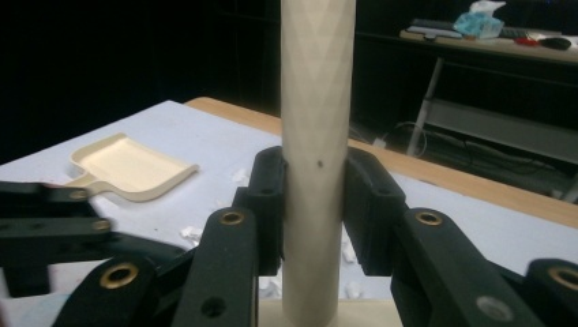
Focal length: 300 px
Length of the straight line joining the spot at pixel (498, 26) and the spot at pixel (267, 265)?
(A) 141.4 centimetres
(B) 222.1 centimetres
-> A
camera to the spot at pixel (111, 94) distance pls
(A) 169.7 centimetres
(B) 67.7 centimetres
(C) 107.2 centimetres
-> C
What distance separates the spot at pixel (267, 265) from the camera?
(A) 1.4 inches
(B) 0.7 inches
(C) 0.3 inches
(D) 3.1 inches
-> D
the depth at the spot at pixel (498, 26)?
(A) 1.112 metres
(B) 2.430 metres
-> A
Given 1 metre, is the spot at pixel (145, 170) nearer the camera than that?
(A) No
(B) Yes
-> B
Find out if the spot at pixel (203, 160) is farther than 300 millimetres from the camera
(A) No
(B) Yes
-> B
